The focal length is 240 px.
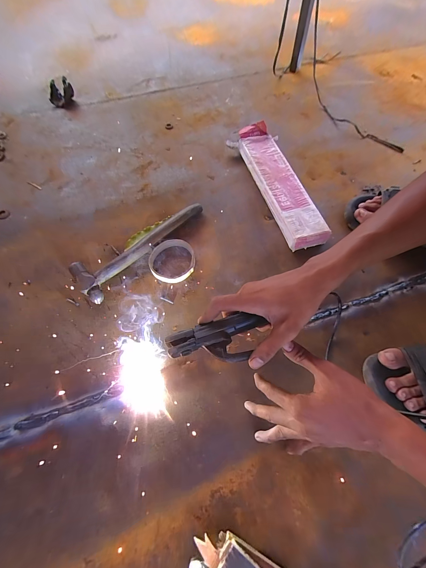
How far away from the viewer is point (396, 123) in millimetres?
666

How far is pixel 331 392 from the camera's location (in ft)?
0.839

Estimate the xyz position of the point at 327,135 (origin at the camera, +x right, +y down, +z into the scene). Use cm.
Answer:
(30.4, -39.5, 63.1)

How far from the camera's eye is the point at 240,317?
0.314 metres

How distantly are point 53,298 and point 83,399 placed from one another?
194 mm

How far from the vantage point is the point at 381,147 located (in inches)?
24.66

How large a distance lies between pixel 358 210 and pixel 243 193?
244mm

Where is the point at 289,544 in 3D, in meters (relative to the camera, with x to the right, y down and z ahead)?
(0.095, 0.322, 0.294)

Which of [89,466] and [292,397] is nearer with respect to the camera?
[292,397]

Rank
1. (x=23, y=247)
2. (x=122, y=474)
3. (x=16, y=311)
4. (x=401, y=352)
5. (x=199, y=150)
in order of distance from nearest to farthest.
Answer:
(x=122, y=474)
(x=401, y=352)
(x=16, y=311)
(x=23, y=247)
(x=199, y=150)

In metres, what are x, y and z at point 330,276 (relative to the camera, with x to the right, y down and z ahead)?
(0.139, -0.008, 0.280)

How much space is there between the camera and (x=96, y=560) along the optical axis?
0.933 feet

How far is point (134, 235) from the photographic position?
0.495 meters

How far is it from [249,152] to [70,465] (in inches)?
25.86

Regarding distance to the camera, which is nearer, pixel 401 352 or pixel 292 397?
pixel 292 397

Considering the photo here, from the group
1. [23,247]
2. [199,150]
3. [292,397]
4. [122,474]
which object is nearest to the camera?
[292,397]

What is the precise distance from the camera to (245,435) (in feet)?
1.126

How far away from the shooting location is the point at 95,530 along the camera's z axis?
0.294 meters

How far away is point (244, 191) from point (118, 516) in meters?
0.590

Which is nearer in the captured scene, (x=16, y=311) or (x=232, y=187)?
(x=16, y=311)

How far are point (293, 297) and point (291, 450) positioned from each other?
0.223m

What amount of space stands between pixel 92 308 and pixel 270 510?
1.329 feet

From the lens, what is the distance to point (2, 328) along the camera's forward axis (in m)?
0.410
